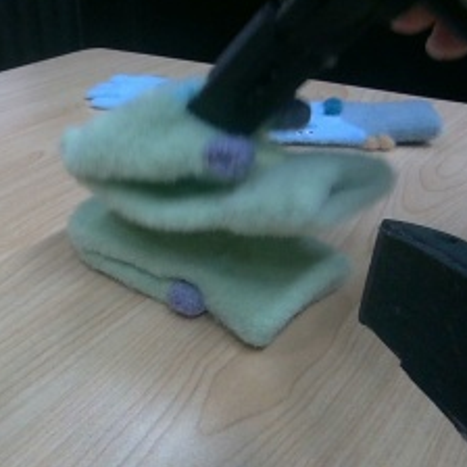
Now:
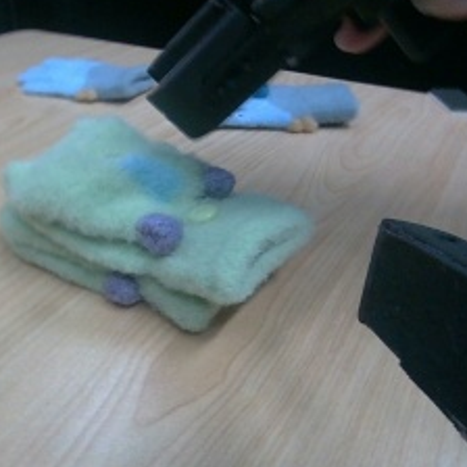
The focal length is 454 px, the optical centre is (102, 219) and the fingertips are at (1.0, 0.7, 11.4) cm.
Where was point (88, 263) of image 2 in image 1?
[154, 273]
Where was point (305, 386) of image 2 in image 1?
[377, 411]
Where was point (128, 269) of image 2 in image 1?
[193, 280]
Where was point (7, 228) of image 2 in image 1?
[76, 235]
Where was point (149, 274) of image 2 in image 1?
[214, 286]
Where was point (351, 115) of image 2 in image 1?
[433, 133]
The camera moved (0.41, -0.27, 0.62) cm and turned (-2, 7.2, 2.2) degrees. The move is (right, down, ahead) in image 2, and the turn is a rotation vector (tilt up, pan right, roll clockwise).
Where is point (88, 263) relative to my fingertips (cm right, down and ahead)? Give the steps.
Match in image 1: (154, 273)
Lens distortion: small
With the camera's turn undone = (154, 273) rotated by (2, -7.2, -2.2) degrees = (98, 256)
Parallax in x = 98 − 88 = 10 px
Pixels from centre = 98 − 102 = -4 px
Depth = (focal length × move right − pixels from centre × move ahead) / parallax = (454 × 0.41 − (-4) × 0.62) / 10 = (186.14 − (-2.48)) / 10 = 188.62 / 10 = 18.9 cm
Right of the camera = (x − centre x) × depth / focal length = (88 − 102) × 18.9 / 454 = -0.6 cm
Down from the camera = (y − centre y) × depth / focal length = (263 − 219) × 18.9 / 454 = 1.8 cm
Offset = (right, down, depth) − fingertips = (-0.6, 1.8, 18.9) − (1.0, 0.7, 11.4) = (-1.6, 1.1, 7.5) cm
If I closed now, would that point be between the fingertips? no
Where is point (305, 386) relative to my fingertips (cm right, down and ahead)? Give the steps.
Match in image 1: (377, 411)
Lens distortion: small
With the camera's turn undone = (377, 411) rotated by (2, -7.2, -2.2) degrees = (307, 372)
Parallax in y = 372 − 386 = -14 px
Pixels from centre = 372 − 219 = 153 px
Depth = (focal length × move down − pixels from centre × move ahead) / parallax = (454 × (-0.27) − 153 × 0.62) / (-14) = (-122.58 − 94.86) / (-14) = -217.44 / (-14) = 15.5 cm
Right of the camera = (x − centre x) × depth / focal length = (305 − 102) × 15.5 / 454 = 6.9 cm
Down from the camera = (y − centre y) × depth / focal length = (386 − 219) × 15.5 / 454 = 5.7 cm
Offset = (right, down, depth) − fingertips = (6.9, 5.7, 15.5) − (1.0, 0.7, 11.4) = (5.9, 5.0, 4.1) cm
If I closed now, would that point be between the fingertips? no
